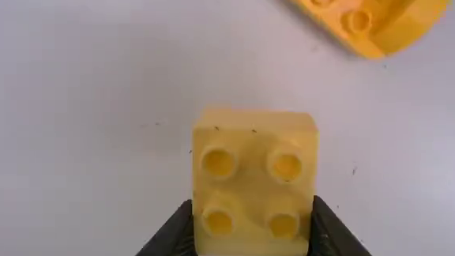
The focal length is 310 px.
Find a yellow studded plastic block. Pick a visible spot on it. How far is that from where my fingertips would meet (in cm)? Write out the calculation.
Where the fingertips would meet: at (252, 214), depth ~ 9.5 cm
Yellow studded plastic block: at (255, 156), depth ~ 7.8 cm
Ahead = object depth - fingertip depth = 7.8 - 9.5 = -1.7 cm
Right of the fingertips ~ 0.1 cm
Down from the fingertips ~ -2.1 cm
Distance = sqrt(ahead**2 + right**2 + down**2) = sqrt((-1.7)**2 + 0.1**2 + (-2.1)**2) = 2.7 cm
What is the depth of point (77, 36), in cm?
13.4
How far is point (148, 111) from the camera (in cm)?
14.1
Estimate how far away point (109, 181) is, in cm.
14.6
